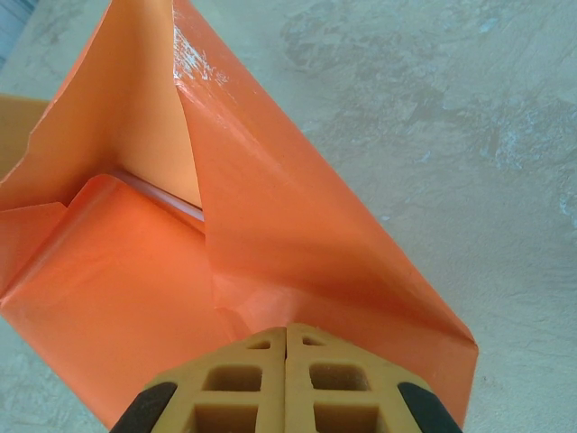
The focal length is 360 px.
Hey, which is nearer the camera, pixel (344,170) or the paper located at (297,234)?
The paper located at (297,234).
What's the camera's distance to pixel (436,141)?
Around 25.3 cm.
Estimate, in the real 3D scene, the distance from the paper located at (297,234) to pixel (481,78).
Around 24.6 cm.
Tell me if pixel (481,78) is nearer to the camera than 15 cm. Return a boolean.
False
